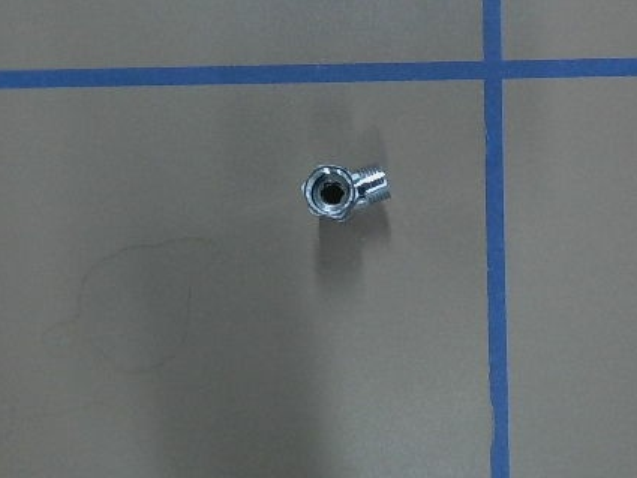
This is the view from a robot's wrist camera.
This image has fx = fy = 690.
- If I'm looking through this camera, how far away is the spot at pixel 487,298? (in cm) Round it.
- 37 centimeters
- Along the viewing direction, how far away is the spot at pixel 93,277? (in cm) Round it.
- 39 centimeters
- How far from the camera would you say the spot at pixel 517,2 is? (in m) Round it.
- 0.37 meters
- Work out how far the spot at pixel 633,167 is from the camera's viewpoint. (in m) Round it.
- 0.37 meters
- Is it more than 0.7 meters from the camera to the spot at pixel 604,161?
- No
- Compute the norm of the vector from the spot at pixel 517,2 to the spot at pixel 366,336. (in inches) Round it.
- 8 inches
